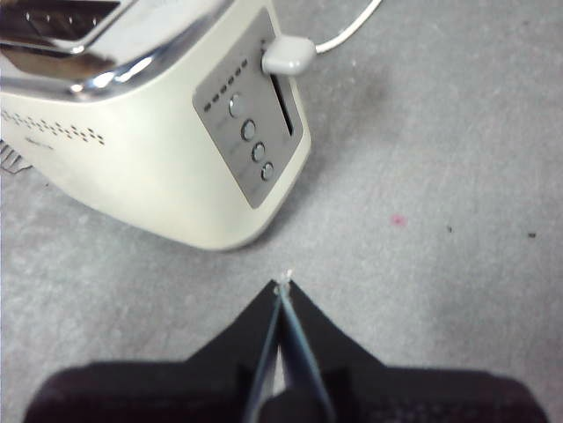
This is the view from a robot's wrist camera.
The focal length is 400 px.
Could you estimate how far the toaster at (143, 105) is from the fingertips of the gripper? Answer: 5 inches
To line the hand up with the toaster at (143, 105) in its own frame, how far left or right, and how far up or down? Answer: left by 3 inches, up by 2 inches
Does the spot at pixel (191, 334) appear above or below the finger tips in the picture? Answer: below
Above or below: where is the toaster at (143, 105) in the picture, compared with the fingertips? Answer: above
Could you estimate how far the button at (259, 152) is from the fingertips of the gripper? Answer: 6 inches
